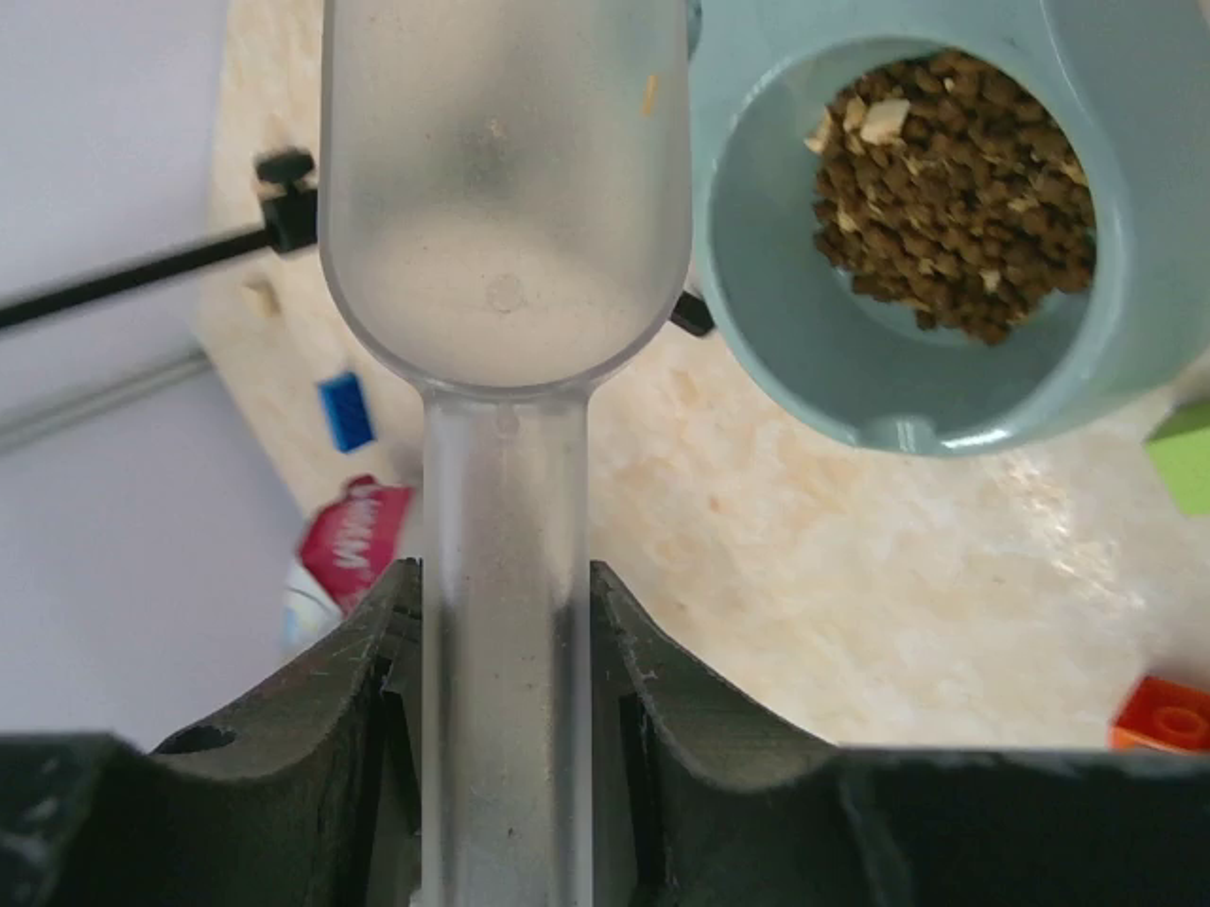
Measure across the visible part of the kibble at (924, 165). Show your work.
True size: about 9.3 cm
Edge pixels: (869, 75), (1020, 321)
Apparent size = sqrt((1020 - 869)^2 + (321 - 75)^2) = 289 px
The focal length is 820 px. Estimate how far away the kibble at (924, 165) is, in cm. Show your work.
Distance = focal length * true size / apparent size = 820 * 9.3 / 289 = 26.4 cm
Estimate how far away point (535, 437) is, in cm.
11.6
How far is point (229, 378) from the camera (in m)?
0.98
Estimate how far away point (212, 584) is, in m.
0.98
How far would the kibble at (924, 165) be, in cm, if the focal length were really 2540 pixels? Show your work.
Distance = focal length * true size / apparent size = 2540 * 9.3 / 289 = 81.7 cm
